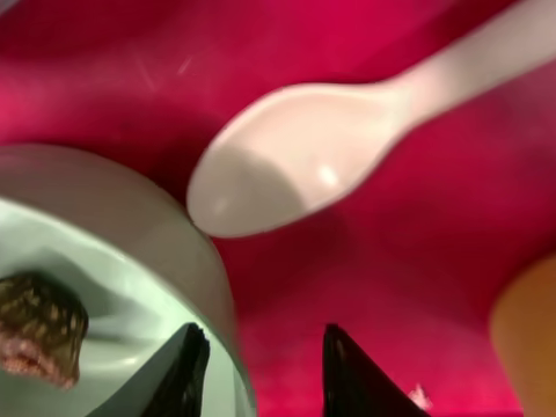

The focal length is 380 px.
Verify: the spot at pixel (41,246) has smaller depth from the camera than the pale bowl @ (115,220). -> no
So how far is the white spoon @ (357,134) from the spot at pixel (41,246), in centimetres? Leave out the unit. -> 9.9
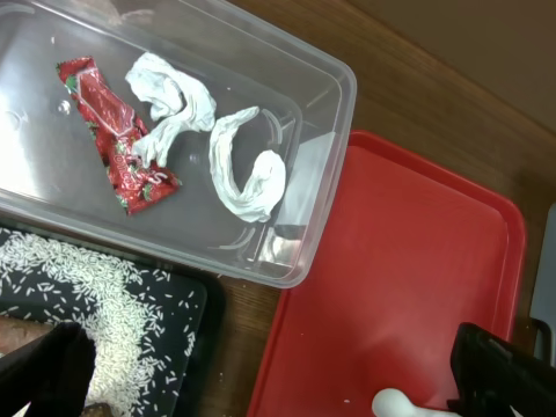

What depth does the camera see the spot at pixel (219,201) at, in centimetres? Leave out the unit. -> 35.5
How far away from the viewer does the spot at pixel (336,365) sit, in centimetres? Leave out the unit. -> 38.3
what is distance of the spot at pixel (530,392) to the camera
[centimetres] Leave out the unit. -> 6.7
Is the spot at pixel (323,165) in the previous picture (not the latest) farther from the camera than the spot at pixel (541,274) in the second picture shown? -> no
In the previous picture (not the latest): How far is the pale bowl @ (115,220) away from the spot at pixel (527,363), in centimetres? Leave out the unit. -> 11.6
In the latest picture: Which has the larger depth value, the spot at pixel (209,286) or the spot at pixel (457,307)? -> spot at pixel (457,307)
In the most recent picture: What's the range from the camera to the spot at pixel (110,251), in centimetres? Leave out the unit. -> 32.2
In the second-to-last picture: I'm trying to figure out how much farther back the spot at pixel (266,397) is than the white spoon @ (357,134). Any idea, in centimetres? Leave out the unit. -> 7.0
